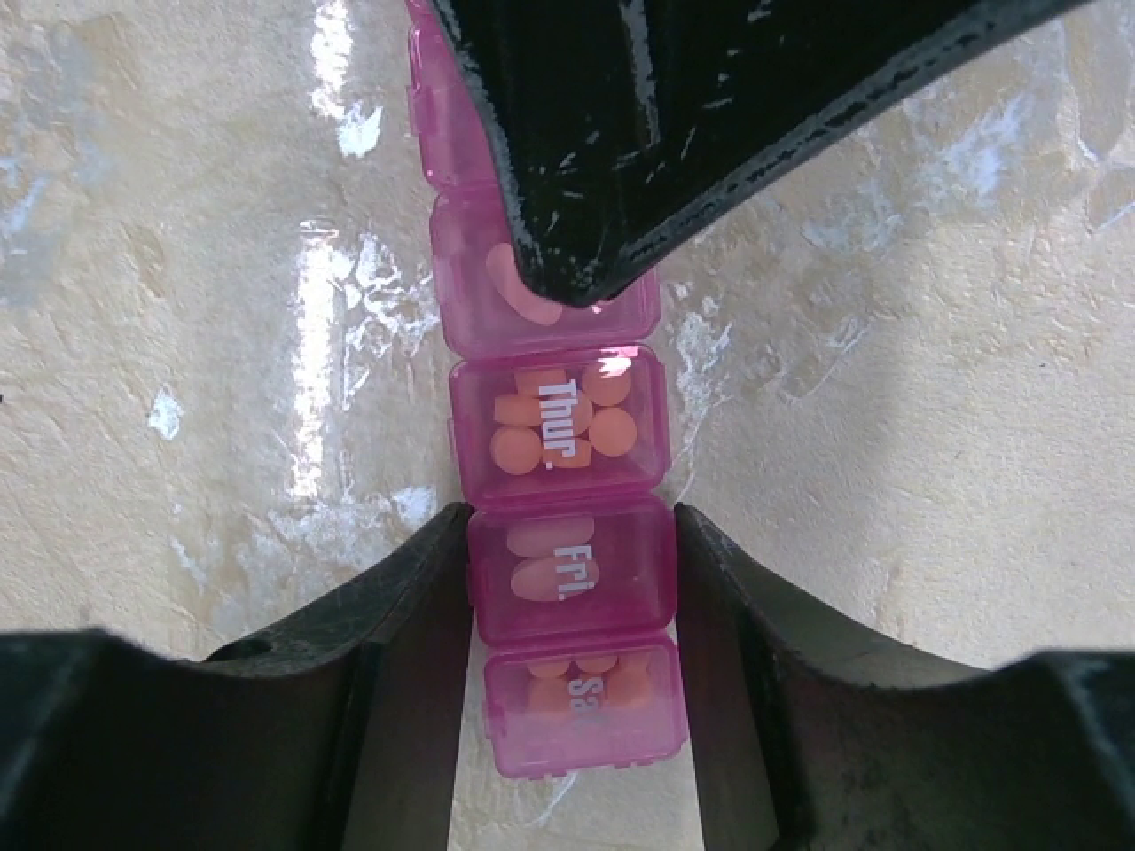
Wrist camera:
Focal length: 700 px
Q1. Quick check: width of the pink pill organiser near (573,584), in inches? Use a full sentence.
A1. The width across the pink pill organiser near (573,584) works out to 1.3 inches.

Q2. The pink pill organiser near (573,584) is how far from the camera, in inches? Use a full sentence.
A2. Looking through the camera, the pink pill organiser near (573,584) is about 5.3 inches away.

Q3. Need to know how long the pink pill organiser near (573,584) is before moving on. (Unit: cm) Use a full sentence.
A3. The physical length of the pink pill organiser near (573,584) comes to roughly 5.5 centimeters.

